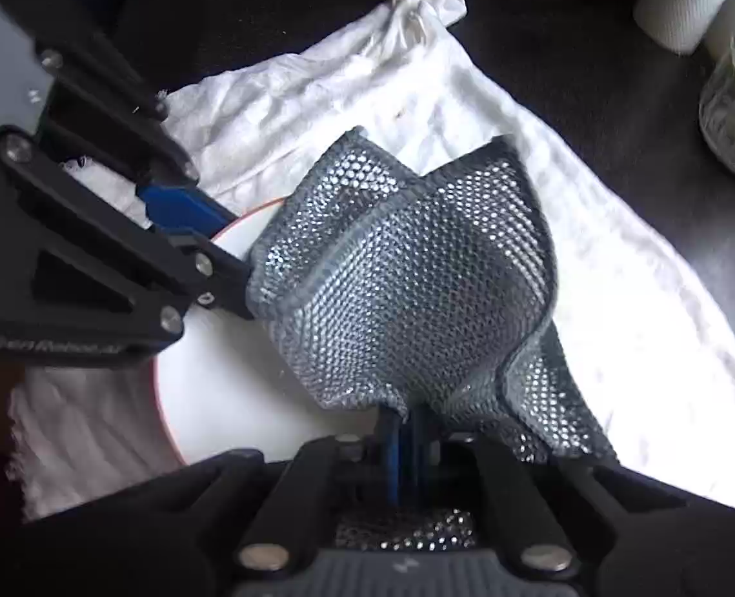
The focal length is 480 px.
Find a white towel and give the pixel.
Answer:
(633,298)

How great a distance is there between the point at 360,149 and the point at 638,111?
253mm

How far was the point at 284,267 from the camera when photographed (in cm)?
13.1

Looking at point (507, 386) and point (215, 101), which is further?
point (215, 101)

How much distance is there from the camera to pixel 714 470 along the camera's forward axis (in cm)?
17.7

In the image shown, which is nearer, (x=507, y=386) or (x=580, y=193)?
(x=507, y=386)

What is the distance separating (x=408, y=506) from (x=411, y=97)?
231 millimetres

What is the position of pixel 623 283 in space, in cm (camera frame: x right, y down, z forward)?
(12.7, -0.8, 21.6)

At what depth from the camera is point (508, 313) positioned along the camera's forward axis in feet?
0.387

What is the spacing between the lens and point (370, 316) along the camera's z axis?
13.0 centimetres

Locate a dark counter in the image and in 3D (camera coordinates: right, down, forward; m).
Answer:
[633,117], at (0.176, -0.122, 0.270)

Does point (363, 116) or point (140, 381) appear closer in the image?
point (140, 381)

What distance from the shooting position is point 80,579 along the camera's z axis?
45 millimetres

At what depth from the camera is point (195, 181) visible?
14.5 centimetres

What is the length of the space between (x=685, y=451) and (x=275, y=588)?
212 mm

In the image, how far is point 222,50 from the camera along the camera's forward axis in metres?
0.278

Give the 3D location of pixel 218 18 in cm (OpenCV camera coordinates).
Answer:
(-11.2, -20.1, 29.4)

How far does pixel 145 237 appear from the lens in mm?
107

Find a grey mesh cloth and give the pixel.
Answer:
(407, 285)

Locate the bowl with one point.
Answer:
[226, 382]
